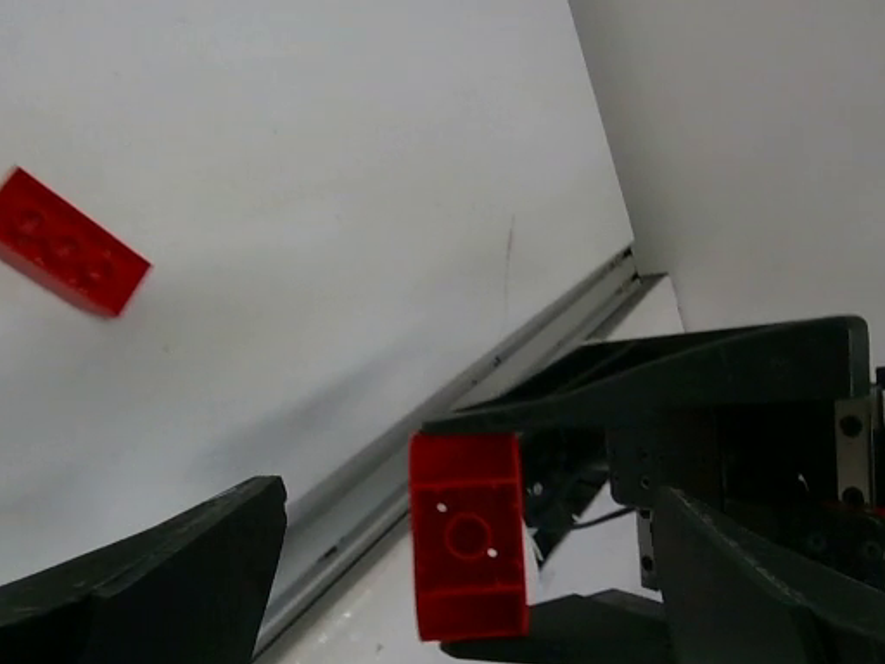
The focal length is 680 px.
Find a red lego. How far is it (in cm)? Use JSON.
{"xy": [28, 225], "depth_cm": 27.9}
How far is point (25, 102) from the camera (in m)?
0.299
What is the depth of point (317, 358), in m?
0.416
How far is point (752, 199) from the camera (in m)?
0.721
